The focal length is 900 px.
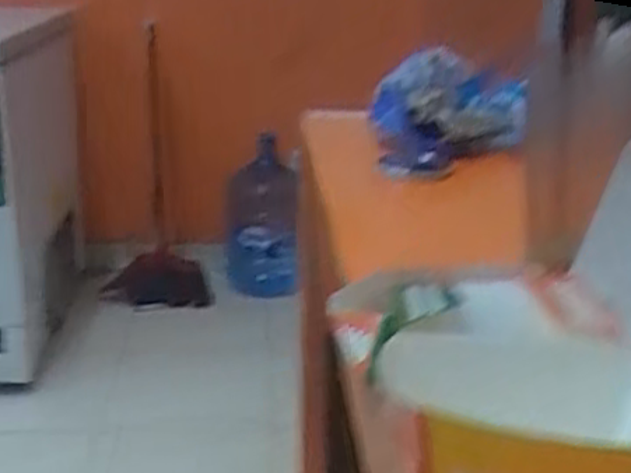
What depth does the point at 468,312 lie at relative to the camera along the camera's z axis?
1.366 ft

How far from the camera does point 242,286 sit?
2296 millimetres

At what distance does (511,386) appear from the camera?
41.8cm

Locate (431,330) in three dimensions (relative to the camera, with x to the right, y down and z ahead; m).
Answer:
(0.053, 0.043, 0.414)

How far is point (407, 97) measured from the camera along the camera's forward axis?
2.763ft

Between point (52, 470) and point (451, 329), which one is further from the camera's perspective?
point (52, 470)

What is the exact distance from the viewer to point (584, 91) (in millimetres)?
589

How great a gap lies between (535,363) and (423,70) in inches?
20.11

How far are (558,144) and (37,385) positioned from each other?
5.348 feet

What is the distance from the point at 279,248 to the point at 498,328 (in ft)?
6.180

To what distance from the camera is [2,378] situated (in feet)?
6.461

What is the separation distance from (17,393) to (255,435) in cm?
55.1

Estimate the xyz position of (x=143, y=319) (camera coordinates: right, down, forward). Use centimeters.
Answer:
(-42.6, 20.6, 220.8)

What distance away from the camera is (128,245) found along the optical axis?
2549mm

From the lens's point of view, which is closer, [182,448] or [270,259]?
[182,448]

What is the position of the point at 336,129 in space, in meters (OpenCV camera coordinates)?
(0.021, -0.109, 0.917)

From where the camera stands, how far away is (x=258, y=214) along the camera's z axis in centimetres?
222.5

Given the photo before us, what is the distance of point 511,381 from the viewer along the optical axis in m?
0.417

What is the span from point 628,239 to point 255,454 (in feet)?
4.574

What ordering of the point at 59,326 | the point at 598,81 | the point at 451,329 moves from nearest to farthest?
the point at 451,329
the point at 598,81
the point at 59,326

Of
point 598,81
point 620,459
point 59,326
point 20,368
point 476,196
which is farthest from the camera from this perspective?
point 59,326

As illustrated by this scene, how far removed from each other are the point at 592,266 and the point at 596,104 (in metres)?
0.130
